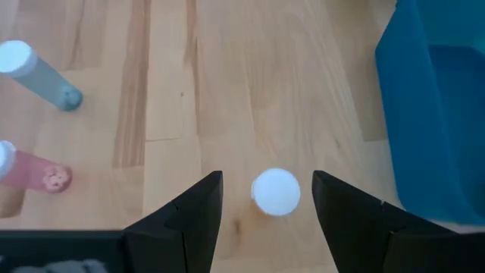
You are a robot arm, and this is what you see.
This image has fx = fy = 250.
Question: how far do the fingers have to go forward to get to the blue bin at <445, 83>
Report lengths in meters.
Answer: 0.136

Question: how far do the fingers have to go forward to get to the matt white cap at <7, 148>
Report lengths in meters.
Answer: 0.038

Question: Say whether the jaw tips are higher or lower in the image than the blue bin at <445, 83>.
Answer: lower

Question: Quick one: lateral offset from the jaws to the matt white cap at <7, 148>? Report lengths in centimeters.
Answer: left by 15.2

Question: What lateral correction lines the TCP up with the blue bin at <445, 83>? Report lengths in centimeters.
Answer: right by 17.9

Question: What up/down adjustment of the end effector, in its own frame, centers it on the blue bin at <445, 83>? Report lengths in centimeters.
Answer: up by 2.3

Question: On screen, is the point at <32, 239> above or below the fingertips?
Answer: below

